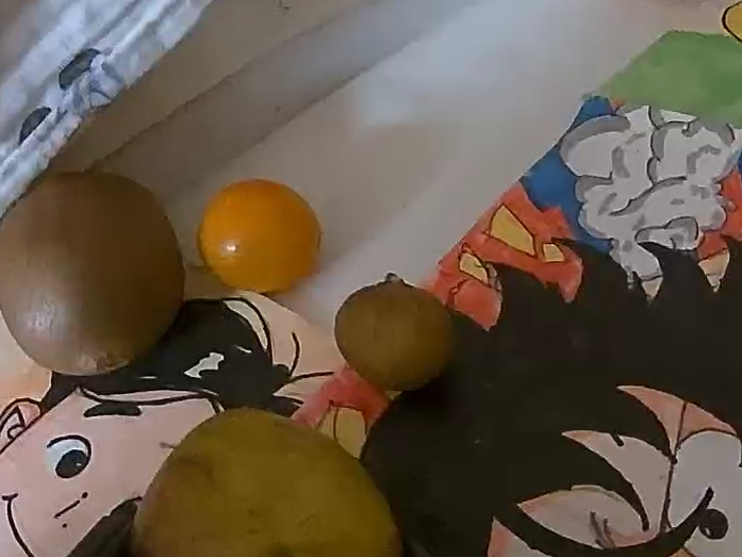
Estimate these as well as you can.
Would moving the gripper rightward in the image take it from the kiwi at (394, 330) toward the brownish-green fruit at (264, 542)? No
After a left-right flip of the image, is the kiwi to the left or right of the brownish-green fruit at (264, 542)? Left
Rejecting the object shown lower in the frame, which of the kiwi or the brownish-green fruit at (264, 542) would be chosen? The kiwi
To stretch a string straight from the camera to one object, which needs the longer string, the brownish-green fruit at (264, 542) or the kiwi? The kiwi
To stretch a string straight from the camera to one object, which needs the longer string, the brownish-green fruit at (264, 542) or the kiwi? The kiwi
